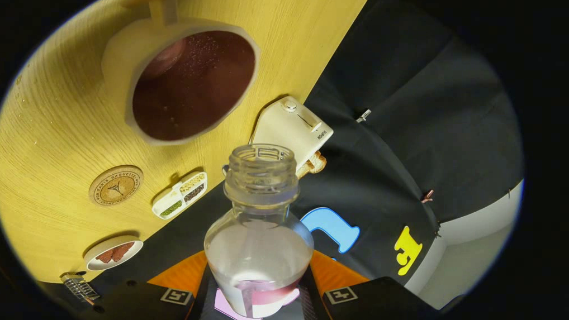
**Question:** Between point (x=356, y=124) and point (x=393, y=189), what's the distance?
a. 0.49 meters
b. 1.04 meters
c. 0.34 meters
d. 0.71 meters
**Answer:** a. 0.49 meters

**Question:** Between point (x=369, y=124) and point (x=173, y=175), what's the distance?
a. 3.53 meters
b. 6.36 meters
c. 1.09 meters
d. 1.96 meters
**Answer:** c. 1.09 meters

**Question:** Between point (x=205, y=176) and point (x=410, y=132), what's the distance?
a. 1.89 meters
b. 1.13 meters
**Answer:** b. 1.13 meters

